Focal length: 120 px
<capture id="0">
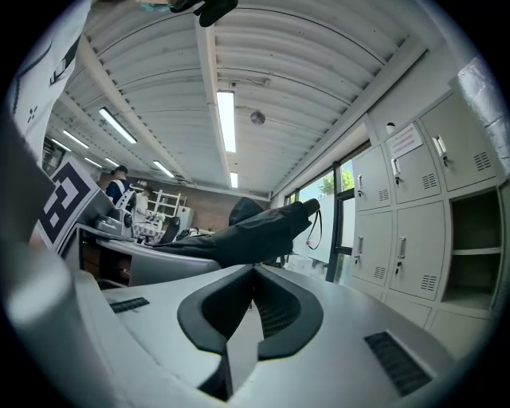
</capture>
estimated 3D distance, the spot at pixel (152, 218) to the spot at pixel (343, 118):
3.9 m
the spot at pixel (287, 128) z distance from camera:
1.8 m
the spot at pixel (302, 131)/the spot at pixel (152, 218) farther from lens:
The spot at pixel (152, 218)
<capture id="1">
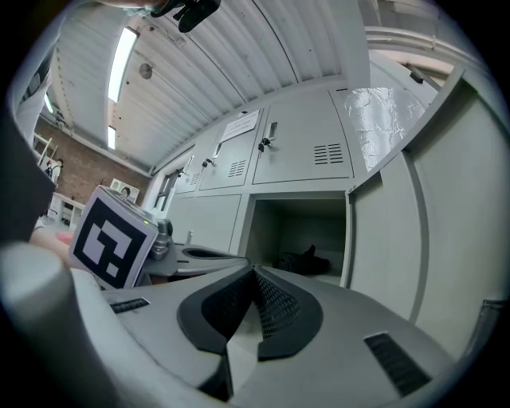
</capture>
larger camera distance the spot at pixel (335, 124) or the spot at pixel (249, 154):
The spot at pixel (249, 154)
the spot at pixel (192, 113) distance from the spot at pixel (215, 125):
0.5 m
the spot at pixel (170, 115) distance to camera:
1.6 m
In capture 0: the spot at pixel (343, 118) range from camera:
1.3 m
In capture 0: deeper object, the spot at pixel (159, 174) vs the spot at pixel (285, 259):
The spot at pixel (159, 174)
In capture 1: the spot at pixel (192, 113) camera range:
1.6 m
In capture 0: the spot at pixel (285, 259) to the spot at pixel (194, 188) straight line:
4.2 m
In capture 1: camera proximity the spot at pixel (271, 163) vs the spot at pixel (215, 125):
The spot at pixel (271, 163)
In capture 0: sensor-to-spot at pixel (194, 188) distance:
4.6 m
